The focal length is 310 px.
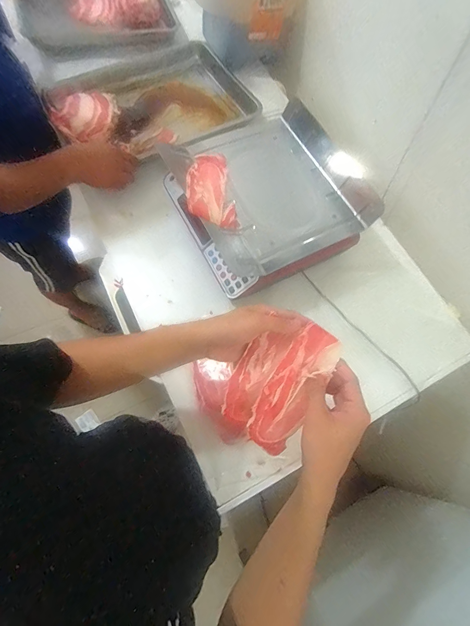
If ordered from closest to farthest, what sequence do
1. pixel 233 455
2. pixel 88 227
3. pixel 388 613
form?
pixel 233 455, pixel 388 613, pixel 88 227

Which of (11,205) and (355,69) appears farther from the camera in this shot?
(355,69)

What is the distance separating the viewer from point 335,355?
0.407m

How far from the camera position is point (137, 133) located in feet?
2.665

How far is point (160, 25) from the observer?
3.036 feet

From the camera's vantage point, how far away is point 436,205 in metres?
0.726

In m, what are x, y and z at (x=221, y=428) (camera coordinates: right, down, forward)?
(-0.025, 0.217, 0.577)

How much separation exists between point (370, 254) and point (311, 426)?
498 mm

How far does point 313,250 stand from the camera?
1.979 feet

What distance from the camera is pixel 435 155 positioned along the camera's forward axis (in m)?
0.703

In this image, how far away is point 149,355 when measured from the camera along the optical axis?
41.4 centimetres

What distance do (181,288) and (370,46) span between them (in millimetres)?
885

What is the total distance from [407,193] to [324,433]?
664 millimetres

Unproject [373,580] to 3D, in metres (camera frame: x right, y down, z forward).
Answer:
(0.363, 0.701, 0.804)

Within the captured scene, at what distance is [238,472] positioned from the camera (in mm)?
554

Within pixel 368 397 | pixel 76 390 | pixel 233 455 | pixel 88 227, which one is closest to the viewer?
pixel 76 390

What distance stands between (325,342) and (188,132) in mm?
706

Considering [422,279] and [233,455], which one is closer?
[233,455]

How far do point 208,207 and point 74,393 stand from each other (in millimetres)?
388

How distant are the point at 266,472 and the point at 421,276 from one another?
1.889 ft

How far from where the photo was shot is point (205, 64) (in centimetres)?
90.5

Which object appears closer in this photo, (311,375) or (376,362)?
(311,375)

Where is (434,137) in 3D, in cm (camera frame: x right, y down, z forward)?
(45.2, -39.8, 69.4)
